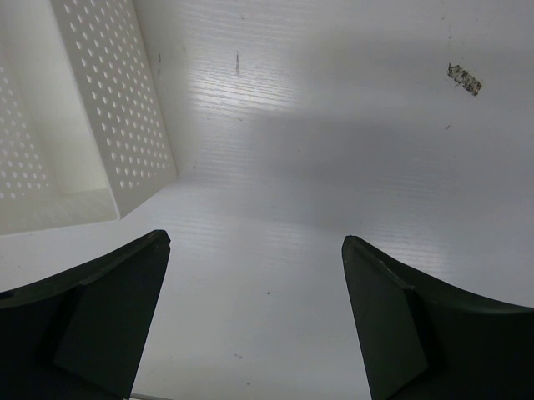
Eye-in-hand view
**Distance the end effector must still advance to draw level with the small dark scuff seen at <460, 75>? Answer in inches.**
Looks like 5.9 in.

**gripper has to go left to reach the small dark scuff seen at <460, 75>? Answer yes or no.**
No.

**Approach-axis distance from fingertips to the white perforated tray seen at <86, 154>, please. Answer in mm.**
137 mm or so.

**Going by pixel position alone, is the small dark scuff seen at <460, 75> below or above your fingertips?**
The small dark scuff seen at <460, 75> appears above the fingertips in the photo.

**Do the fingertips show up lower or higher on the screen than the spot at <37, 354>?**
In the camera image, the fingertips appear higher than the spot at <37, 354>.

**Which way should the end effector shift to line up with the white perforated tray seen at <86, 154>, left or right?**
Going by the photo, left.

